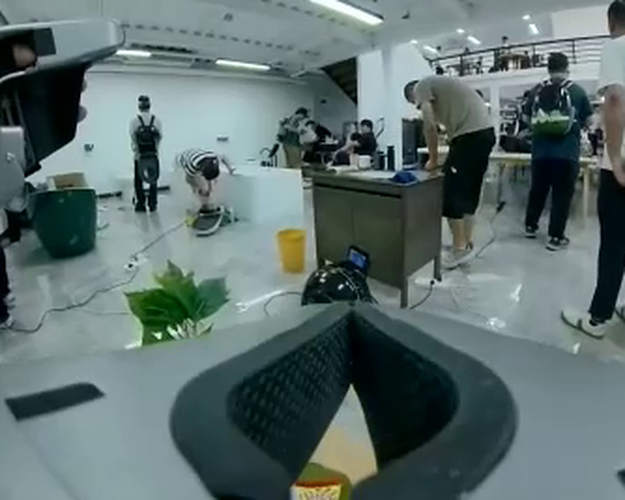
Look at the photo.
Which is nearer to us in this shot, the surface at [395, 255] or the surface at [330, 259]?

surface at [395, 255]

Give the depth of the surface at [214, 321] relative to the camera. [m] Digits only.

1.70

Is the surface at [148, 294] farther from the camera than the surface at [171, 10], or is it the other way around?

surface at [171, 10]

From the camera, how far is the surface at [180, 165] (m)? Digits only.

3.27

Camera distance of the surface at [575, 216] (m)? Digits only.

2.59

